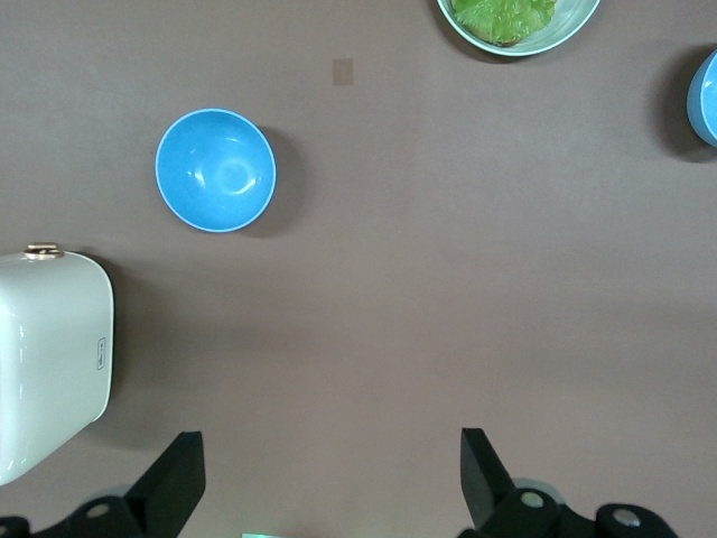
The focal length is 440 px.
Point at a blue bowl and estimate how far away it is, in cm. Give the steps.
Location: (215, 165)
Edges: (215, 109), (215, 231)
Size in pixels = 231 - 109 = 122 px
Physical size ≈ 13.5 cm
Distance = focal length · physical size / size in pixels = 440 · 13.5 / 122 = 48.7 cm
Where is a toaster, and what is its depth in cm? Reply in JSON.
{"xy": [56, 291], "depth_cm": 46.1}
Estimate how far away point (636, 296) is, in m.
0.559
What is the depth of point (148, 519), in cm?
11.3
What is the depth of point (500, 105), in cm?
51.8
